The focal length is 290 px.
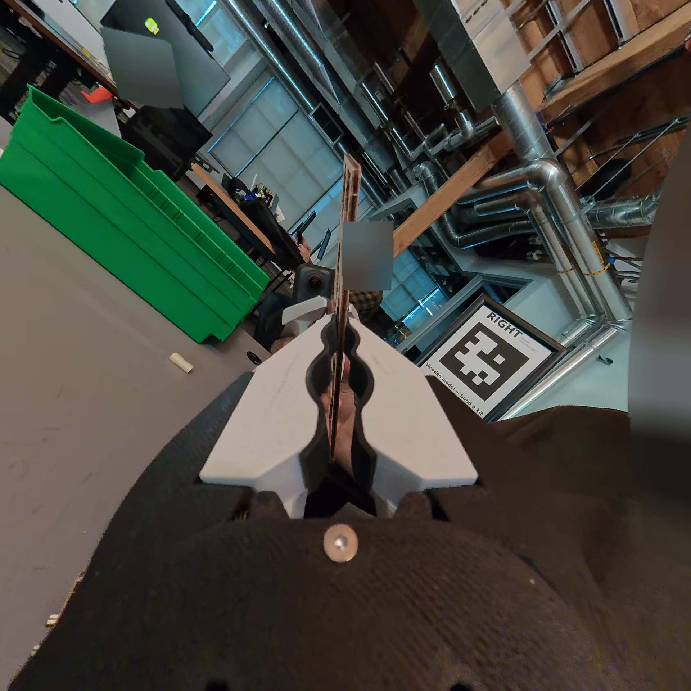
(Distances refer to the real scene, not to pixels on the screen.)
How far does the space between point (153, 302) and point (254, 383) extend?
35.3cm

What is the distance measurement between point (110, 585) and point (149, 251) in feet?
1.245

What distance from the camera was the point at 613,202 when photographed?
6.898 feet

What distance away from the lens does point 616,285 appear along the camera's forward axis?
2332 mm

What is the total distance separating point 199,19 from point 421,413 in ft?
25.886

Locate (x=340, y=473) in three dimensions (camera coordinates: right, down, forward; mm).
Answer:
(-7, 165, 374)

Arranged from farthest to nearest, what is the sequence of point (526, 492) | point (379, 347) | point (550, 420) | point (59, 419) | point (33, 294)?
1. point (550, 420)
2. point (33, 294)
3. point (59, 419)
4. point (379, 347)
5. point (526, 492)

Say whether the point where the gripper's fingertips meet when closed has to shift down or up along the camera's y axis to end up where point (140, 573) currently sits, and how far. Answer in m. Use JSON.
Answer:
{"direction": "down", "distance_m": 0.053}

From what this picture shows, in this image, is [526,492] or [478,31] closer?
[526,492]

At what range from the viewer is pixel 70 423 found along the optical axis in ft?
0.631

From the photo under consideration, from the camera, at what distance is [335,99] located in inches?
173.27

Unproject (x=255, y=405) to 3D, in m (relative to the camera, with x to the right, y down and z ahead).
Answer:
(-0.026, 0.017, 0.083)

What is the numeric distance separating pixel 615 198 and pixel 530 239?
3.065ft

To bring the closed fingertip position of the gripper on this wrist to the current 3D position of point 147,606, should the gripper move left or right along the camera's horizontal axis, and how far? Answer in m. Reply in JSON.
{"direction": "left", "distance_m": 0.029}

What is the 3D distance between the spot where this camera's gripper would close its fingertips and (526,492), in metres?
0.109

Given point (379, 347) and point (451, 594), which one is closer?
point (451, 594)

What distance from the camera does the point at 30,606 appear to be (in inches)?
4.96

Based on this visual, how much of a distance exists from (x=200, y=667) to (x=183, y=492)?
0.030 meters

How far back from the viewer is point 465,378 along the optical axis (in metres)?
0.748

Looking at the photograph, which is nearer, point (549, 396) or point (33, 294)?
point (33, 294)

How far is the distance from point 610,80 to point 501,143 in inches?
30.76

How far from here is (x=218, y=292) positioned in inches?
14.26

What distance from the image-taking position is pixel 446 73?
7.439 ft

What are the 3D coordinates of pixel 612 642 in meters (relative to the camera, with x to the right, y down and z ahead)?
(0.040, 0.044, 0.043)

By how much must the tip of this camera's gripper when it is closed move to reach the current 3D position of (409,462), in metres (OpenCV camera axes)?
(0.015, 0.042, -0.085)

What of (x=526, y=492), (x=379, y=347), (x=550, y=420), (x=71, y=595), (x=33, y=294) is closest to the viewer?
(x=526, y=492)

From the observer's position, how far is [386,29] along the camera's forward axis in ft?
11.032
